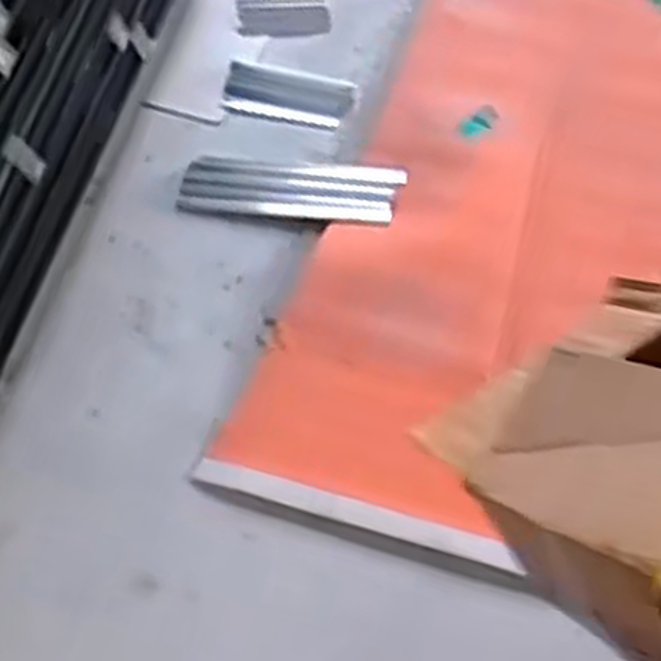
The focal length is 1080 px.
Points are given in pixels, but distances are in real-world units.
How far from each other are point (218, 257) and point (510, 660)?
0.80m

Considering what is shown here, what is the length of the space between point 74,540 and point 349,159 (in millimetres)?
812

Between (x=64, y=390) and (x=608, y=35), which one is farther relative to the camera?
(x=608, y=35)

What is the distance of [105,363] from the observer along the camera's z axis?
1697mm

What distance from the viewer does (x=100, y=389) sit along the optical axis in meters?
1.66

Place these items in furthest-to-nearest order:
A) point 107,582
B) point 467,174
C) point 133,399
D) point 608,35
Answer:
point 608,35
point 467,174
point 133,399
point 107,582

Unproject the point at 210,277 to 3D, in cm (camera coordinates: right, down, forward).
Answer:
(-19.7, -8.7, 178.3)

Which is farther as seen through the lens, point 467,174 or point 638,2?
point 638,2

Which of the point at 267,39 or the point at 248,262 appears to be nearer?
the point at 248,262

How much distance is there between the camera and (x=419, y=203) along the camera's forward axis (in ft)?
6.03

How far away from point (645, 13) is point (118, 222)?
1044mm

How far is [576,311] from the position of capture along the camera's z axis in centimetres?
167.9

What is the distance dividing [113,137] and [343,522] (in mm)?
843

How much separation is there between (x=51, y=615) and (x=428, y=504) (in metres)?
0.55

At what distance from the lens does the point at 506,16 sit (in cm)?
205.9

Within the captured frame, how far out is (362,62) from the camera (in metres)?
2.03

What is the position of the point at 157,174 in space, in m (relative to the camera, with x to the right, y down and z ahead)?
(-0.302, -0.271, 1.903)

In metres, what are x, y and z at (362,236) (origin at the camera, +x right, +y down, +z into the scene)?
(0.052, -0.155, 1.808)

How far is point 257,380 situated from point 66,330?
1.026 feet

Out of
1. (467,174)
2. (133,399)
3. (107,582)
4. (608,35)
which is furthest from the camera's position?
(608,35)

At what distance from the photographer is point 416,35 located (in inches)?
80.77

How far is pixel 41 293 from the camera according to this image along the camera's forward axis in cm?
169.9

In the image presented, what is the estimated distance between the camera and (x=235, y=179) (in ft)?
6.25
